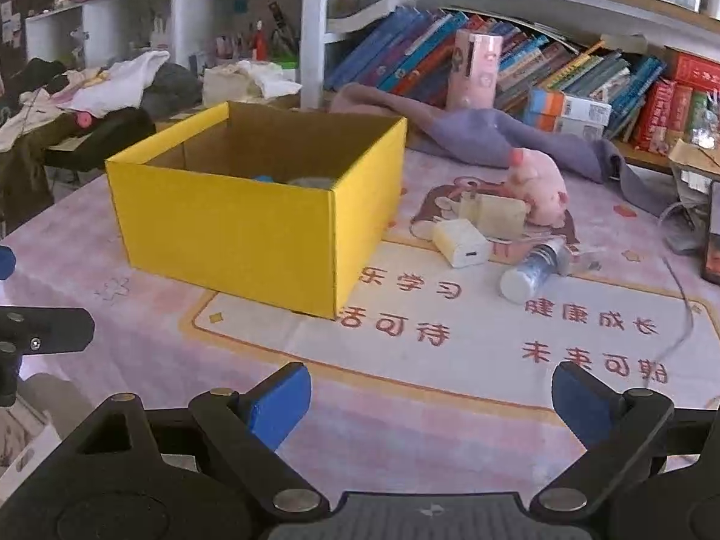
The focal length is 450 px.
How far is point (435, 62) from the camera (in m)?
0.80
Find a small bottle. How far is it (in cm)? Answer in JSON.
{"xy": [532, 270], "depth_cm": 41.1}
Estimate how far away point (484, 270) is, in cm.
45.7
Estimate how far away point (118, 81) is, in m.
0.72
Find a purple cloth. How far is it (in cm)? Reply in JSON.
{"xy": [505, 136], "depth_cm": 69.6}
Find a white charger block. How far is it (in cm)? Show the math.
Pixel: (461, 244)
Edge pixels: (443, 220), (478, 264)
Apparent size = sqrt((478 - 443)**2 + (264 - 220)**2) = 56 px
Real size ~ 6.0 cm
Depth = focal length * real size / apparent size = 450 * 6.0 / 56 = 48.2 cm
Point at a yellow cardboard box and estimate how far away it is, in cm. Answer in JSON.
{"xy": [232, 233], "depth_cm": 34.1}
